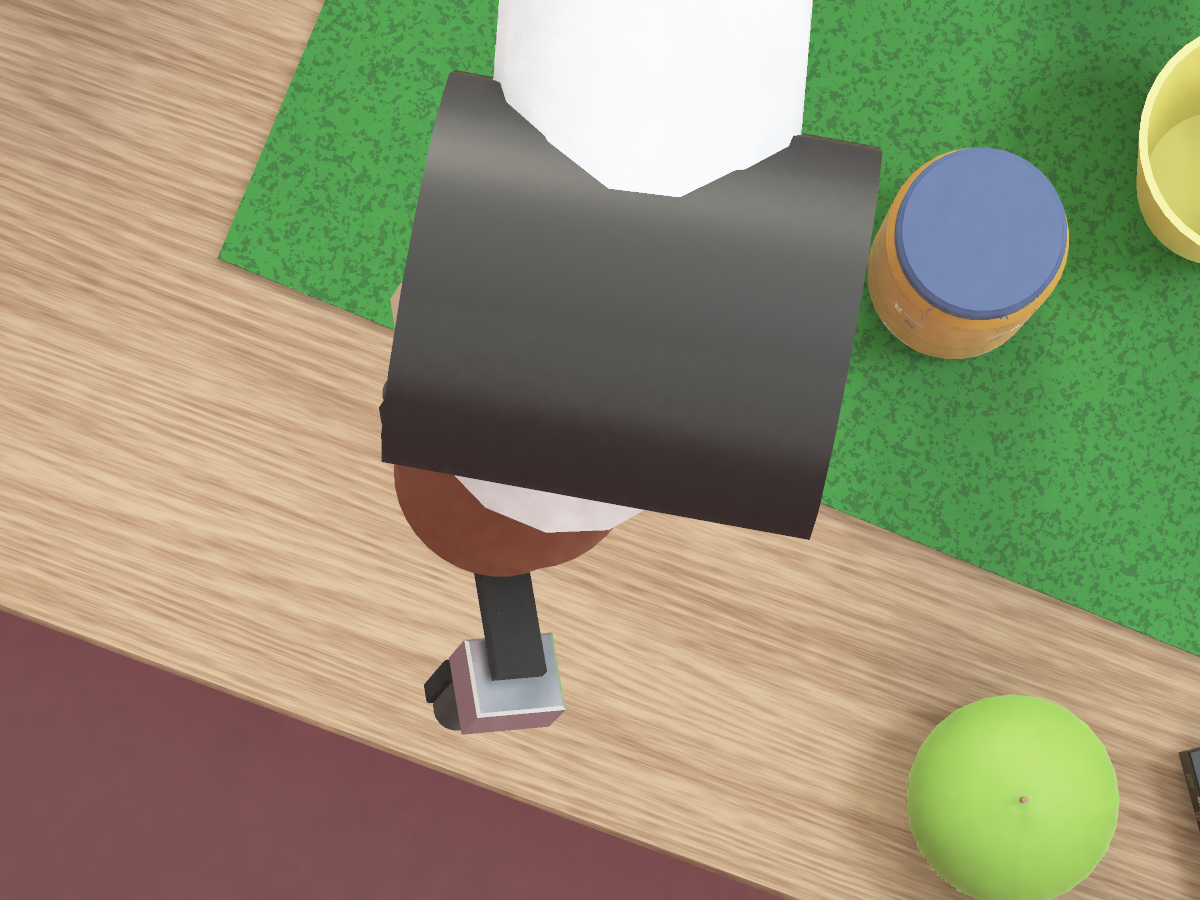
distance from camera to the point at 97,4 in m?
1.67
At what distance from the camera does the jar at 967,252 appear in m?
1.53
What's the depth of the point at 837,382 in this frame in m?
1.05
How far away from the viewer does the point at 1044,730 sit in m?
1.58
Give me the range from the camera to the point at 960,241. In m, please.
1.53
